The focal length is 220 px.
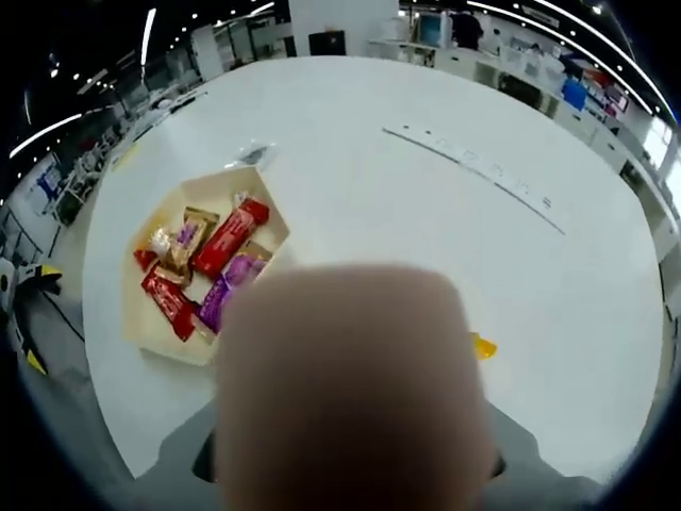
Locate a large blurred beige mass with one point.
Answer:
[346,383]

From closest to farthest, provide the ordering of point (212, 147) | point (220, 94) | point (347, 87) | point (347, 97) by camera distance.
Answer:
point (212, 147) < point (347, 97) < point (347, 87) < point (220, 94)

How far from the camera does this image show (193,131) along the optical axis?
15.90 inches

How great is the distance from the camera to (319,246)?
190 millimetres

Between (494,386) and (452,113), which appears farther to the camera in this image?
(452,113)

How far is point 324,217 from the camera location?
0.680 feet

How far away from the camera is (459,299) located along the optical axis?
0.151 metres

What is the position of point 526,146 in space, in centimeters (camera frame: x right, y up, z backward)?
(32.7, 18.9, -27.8)

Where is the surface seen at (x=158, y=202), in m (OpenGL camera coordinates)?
(-0.297, 0.076, -0.259)

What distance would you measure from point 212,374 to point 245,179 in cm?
18.9

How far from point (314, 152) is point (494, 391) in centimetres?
31.4

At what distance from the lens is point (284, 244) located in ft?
0.492

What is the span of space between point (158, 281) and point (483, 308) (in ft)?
0.941

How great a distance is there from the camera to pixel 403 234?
0.628ft

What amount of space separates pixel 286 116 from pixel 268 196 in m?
0.266

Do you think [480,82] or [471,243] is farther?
[480,82]

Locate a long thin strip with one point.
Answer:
(468, 165)

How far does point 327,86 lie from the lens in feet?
1.467

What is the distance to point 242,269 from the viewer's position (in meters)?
0.158
